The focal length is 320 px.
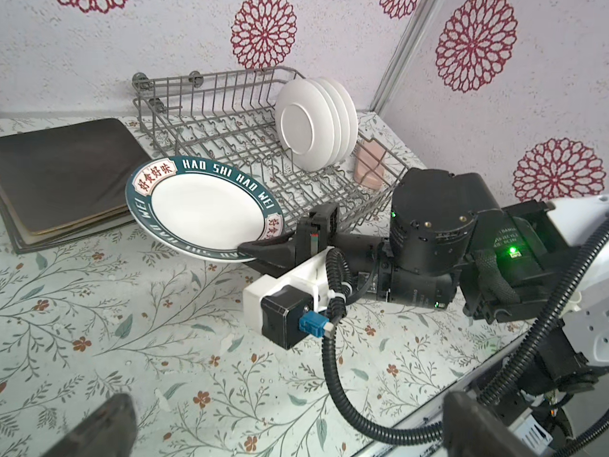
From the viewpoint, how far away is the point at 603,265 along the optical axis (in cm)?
25.5

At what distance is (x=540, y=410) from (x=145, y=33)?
0.96 metres

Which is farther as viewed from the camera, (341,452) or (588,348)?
(588,348)

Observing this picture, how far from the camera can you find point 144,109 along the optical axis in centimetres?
70.5

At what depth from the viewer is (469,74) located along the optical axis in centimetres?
85.4

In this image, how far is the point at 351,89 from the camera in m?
1.02

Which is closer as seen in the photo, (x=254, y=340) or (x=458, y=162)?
(x=254, y=340)

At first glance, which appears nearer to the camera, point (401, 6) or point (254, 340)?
point (254, 340)

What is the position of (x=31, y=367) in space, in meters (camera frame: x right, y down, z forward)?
(-0.318, 0.151, 0.357)

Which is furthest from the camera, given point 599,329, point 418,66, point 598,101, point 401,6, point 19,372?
point 418,66

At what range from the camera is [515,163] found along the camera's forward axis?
0.80 meters

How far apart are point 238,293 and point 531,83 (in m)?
0.79

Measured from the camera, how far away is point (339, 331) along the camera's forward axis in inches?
20.24

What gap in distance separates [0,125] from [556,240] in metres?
0.82

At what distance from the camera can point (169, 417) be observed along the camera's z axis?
0.37 metres

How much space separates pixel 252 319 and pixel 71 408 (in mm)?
279

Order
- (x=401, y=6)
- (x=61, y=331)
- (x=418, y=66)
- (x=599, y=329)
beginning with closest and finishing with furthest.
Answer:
(x=61, y=331)
(x=599, y=329)
(x=401, y=6)
(x=418, y=66)

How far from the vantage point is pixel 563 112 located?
0.71 meters

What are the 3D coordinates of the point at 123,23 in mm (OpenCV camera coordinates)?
(-347, -369, 598)

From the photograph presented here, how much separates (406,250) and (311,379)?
28.8cm

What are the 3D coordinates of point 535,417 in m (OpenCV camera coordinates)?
(0.378, 0.290, 0.535)

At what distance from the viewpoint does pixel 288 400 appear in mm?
425

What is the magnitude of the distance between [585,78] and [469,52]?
26.5 centimetres
